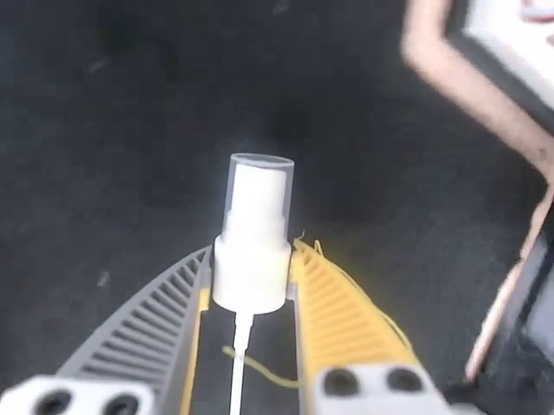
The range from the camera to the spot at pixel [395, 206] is 15.7 cm.
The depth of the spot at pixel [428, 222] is 16.0 cm.
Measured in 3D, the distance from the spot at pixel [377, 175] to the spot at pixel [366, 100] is 2.9 cm.
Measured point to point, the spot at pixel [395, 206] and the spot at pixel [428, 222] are 1.6 cm apart.
